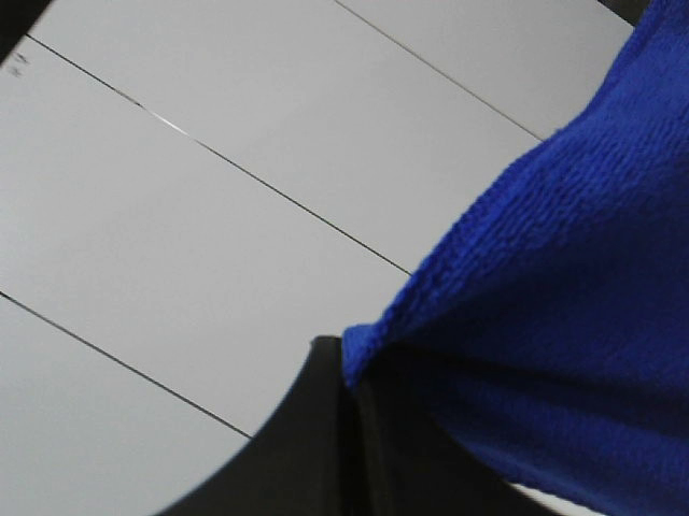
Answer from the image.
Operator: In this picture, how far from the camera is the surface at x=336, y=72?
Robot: About 103.9 centimeters.
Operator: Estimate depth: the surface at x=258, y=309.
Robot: I'd estimate 94.0 centimeters.
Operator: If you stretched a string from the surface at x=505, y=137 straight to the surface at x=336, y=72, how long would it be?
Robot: Approximately 36.9 centimeters.
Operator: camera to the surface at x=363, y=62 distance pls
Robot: I'd say 105.4 centimeters.
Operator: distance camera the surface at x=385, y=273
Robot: 99.7 centimeters, roughly.
